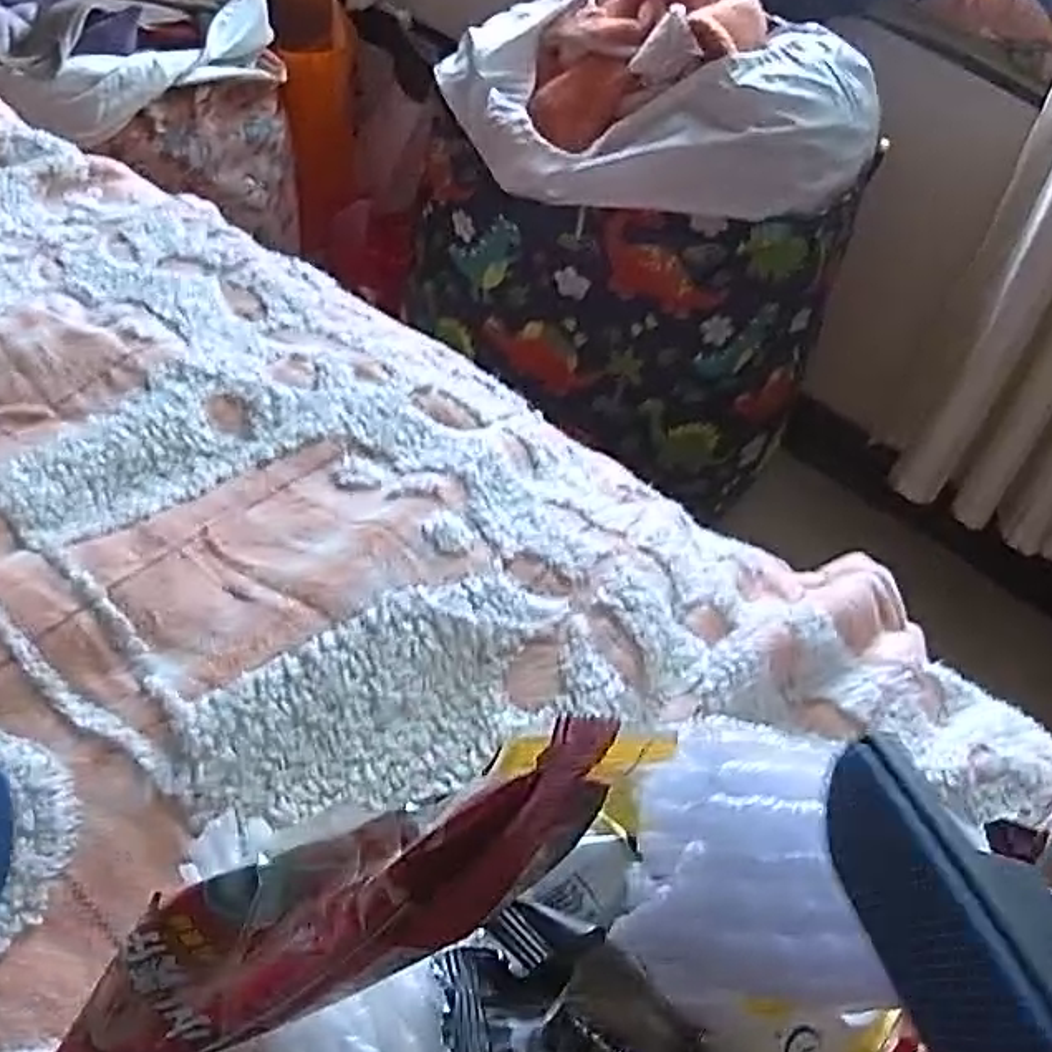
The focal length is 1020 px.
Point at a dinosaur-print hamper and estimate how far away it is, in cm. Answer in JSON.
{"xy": [660, 332], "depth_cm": 106.9}
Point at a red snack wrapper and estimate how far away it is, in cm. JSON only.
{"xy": [237, 953], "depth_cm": 13.1}
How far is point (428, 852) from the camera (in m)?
0.118
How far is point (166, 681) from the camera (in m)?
0.220
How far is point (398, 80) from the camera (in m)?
1.528
